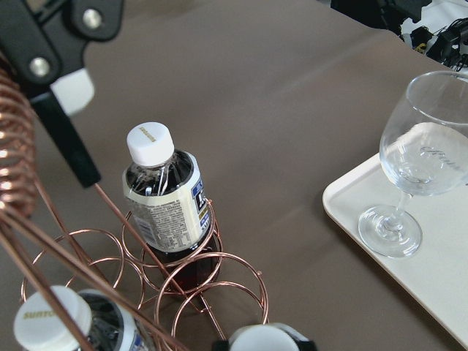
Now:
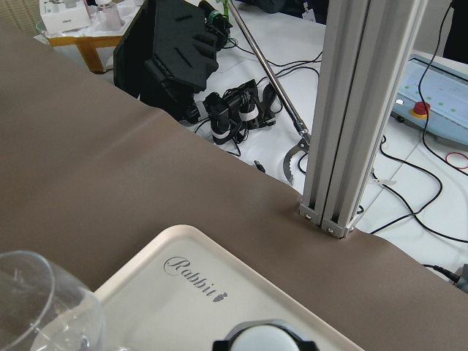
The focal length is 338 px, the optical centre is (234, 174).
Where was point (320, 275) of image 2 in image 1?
out of view
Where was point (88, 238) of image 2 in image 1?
[340, 126]
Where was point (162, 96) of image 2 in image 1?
[375, 23]
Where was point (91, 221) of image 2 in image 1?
[338, 113]
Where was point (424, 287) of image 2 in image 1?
out of view
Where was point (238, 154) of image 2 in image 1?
hidden
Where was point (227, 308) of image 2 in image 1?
out of view
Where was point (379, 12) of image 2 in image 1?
out of view
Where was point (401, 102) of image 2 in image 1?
out of view
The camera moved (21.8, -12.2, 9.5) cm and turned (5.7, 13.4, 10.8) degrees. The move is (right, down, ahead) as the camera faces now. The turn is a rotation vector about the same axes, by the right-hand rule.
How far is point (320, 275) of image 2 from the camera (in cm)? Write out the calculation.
In image 1: out of view, so can't triangulate
Depth by eye: about 39.0 cm
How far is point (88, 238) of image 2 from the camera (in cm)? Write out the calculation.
In image 1: (340, 126)
Lens distortion: small
Corrected for the turn = (340, 126) rotated by (-5.7, -13.4, -10.8) degrees = (250, 150)
Shift in x = 250 - 88 = 162 px
Pixels from centre = 250 - 234 = 16 px
Depth = (focal length * move right - pixels from centre * move ahead) / shift = (338 * 21.8 - 16 * 9.5) / 162 = (7368.4 - 152) / 162 = 7216.4 / 162 = 44.5 cm
